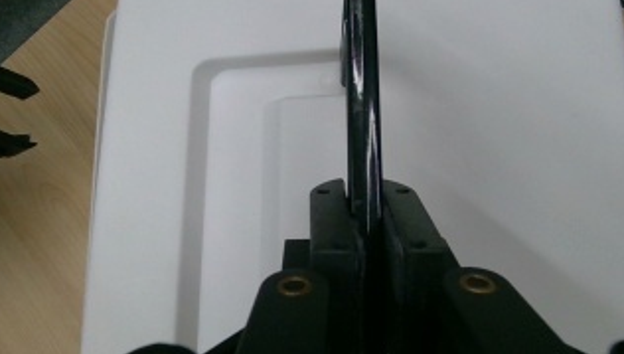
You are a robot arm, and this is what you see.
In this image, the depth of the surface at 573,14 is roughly 167 millimeters.
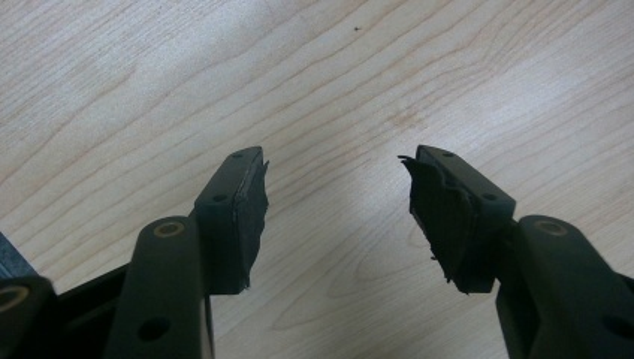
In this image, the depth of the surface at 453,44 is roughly 143 millimeters.
